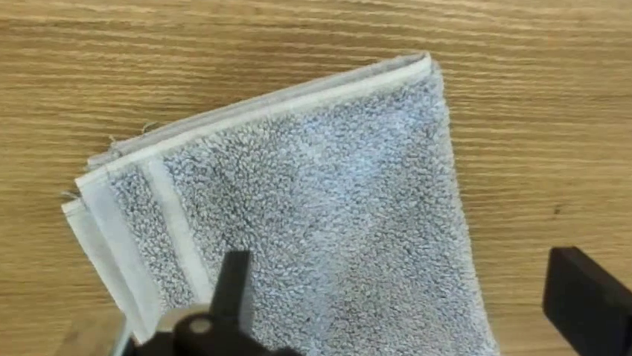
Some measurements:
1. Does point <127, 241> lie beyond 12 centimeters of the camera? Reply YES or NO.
YES.
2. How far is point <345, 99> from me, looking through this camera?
23.6 centimeters.
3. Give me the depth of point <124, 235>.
25.0 centimeters.
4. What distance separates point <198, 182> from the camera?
24.2 centimeters.
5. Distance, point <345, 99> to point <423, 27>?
5.9 centimeters.
